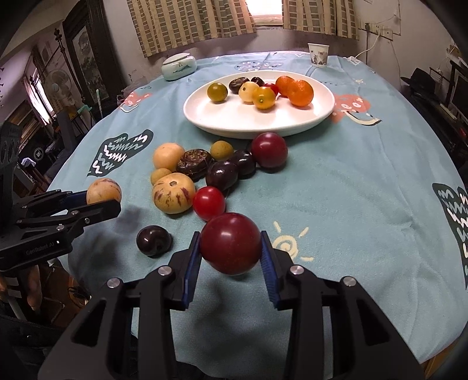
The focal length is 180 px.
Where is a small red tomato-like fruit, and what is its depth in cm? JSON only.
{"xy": [208, 201], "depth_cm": 15.7}
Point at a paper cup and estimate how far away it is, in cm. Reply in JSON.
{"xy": [319, 52], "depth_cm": 38.6}
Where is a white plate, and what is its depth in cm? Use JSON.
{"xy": [234, 119], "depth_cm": 26.8}
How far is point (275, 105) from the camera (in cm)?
27.6
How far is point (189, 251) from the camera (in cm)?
9.3
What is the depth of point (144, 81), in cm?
96.8
